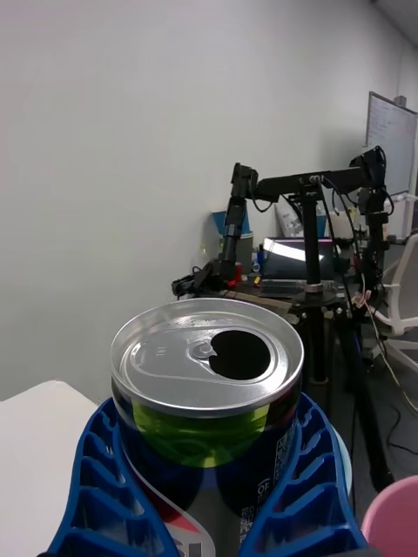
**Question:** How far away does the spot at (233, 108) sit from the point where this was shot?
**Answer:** 1.91 m.

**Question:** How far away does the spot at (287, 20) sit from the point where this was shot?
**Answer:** 2.17 m.

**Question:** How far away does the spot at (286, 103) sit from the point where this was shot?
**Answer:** 2.29 m.

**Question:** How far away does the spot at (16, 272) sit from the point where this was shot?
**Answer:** 1.18 m.

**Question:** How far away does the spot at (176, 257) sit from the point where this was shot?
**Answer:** 1.75 m.

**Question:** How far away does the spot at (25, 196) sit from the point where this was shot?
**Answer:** 1.17 m.

